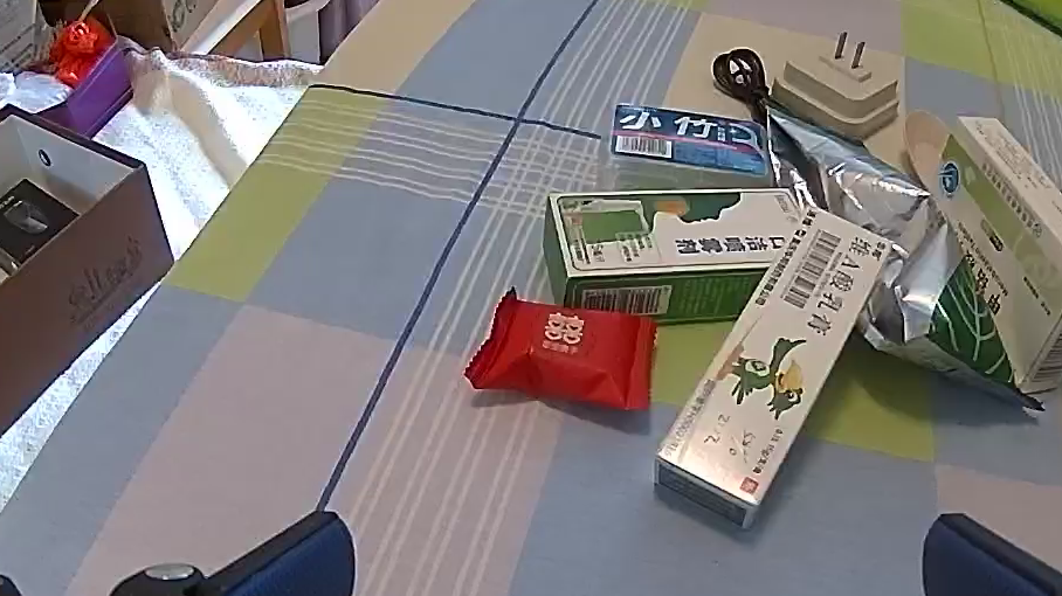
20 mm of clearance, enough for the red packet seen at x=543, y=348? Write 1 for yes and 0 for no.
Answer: 0
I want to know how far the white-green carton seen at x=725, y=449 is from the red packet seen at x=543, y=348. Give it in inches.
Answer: 3.1
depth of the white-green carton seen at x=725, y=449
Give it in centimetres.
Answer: 29.2
